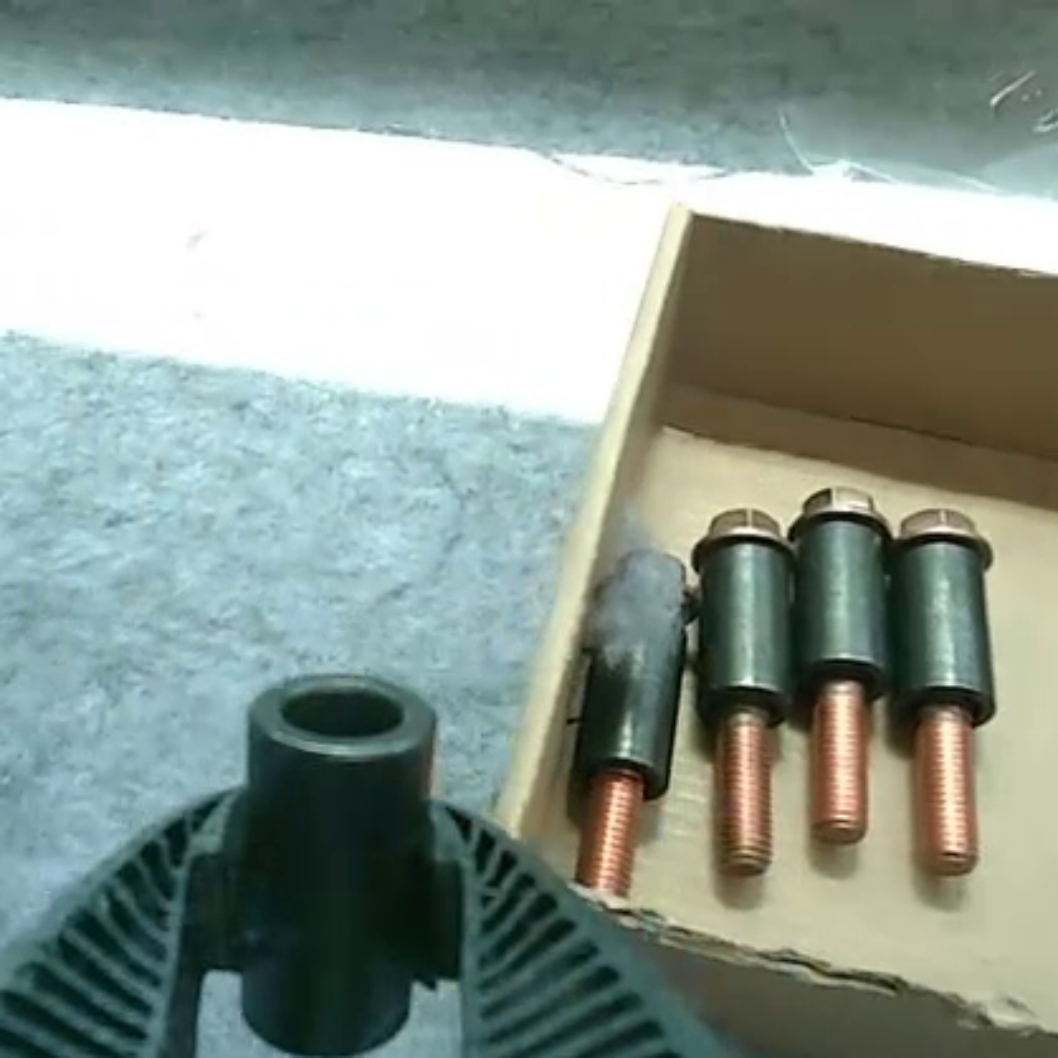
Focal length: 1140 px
Based on the photo, the length of the black sleeve at (340,871) is estimated at 3.9 cm.
Measured across, the black sleeve at (340,871) comes to 2.1 cm.
